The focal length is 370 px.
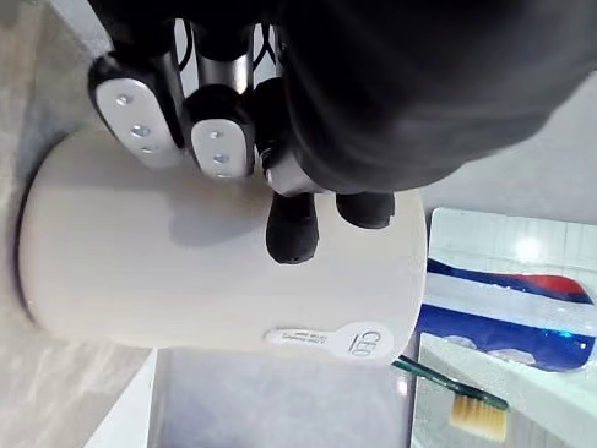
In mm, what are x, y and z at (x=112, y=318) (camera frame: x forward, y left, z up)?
(112, 57, -29)

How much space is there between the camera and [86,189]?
0.108 meters

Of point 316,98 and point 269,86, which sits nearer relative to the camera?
point 316,98

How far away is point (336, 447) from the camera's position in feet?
1.385

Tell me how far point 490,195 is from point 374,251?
0.374 metres

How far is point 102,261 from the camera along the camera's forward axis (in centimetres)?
10.6

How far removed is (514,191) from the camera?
0.449 meters

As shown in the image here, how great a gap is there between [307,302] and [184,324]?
0.137 ft

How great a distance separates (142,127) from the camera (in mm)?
98

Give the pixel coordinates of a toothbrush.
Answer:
(460,392)

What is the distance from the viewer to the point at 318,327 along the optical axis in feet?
0.433

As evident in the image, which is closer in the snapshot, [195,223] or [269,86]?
[269,86]

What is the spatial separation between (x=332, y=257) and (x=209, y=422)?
34.8cm

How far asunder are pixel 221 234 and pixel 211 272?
0.013 metres

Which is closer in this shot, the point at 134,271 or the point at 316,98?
the point at 316,98

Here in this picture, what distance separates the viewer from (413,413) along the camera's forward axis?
434 millimetres

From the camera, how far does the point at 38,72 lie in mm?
95

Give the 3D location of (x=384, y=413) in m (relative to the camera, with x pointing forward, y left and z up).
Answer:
(0.431, -0.096, -0.212)
